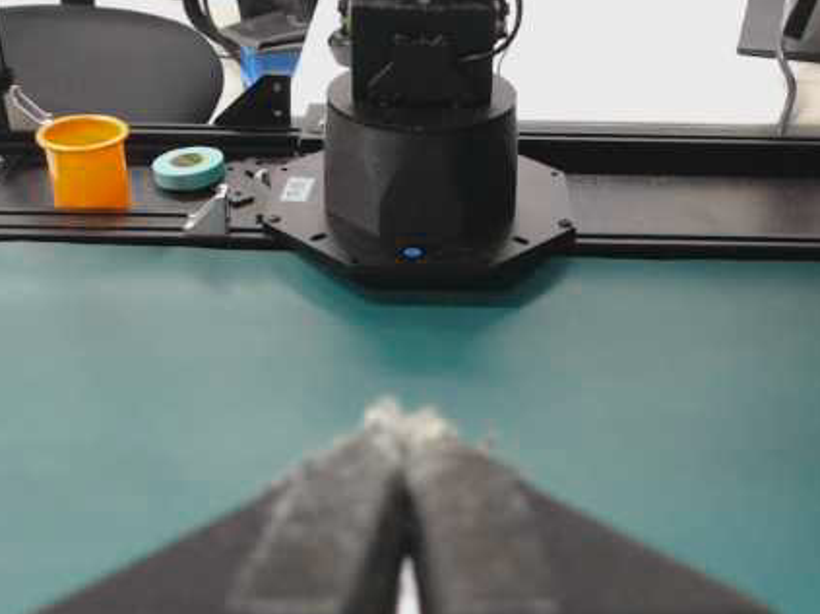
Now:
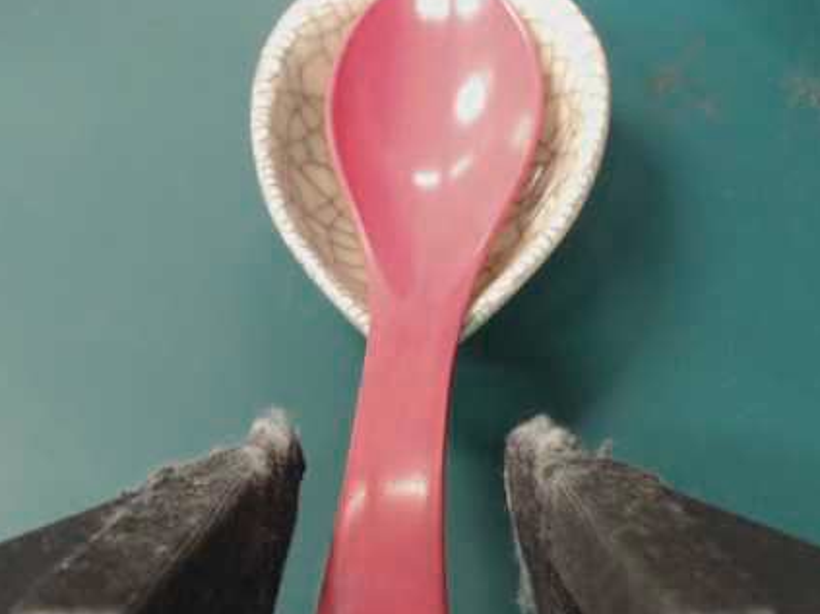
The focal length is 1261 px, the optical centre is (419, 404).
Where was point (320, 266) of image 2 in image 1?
out of view
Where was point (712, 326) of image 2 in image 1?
out of view
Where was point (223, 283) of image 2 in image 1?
out of view
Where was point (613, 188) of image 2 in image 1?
out of view
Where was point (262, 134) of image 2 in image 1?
out of view
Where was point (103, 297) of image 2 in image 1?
out of view
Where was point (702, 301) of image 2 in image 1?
out of view
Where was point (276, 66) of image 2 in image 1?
out of view
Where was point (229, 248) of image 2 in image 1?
out of view
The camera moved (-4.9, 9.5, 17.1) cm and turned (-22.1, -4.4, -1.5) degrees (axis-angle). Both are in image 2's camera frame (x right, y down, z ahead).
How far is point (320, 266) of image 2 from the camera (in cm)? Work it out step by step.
Same point in image 1: out of view, so can't triangulate
Depth ≈ 20.8 cm
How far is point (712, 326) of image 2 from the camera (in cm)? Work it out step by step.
Same point in image 1: out of view, so can't triangulate
Depth ≈ 22.9 cm
